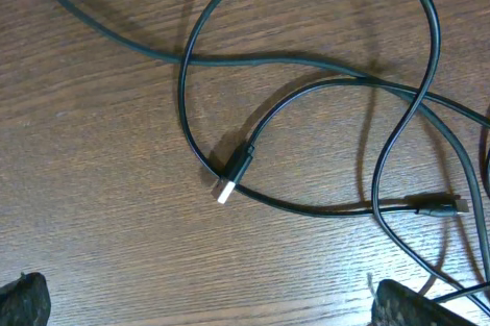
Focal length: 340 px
Measured against the slimmer plug at (438, 204) and the small silver-tipped plug at (234, 179), the gripper tips sit closer to the small silver-tipped plug.
